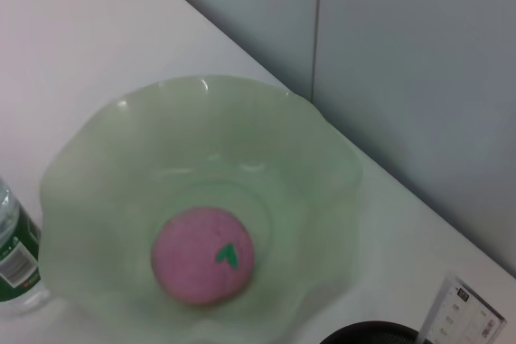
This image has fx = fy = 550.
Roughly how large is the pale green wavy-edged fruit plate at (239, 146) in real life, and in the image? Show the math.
Real size ~ 20.1 cm
Edge pixels: (43, 215), (355, 215)
Size in the image = 355 - 43 = 312 px
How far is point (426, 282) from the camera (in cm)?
39.4
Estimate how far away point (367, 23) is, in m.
0.380
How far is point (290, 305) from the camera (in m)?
0.336
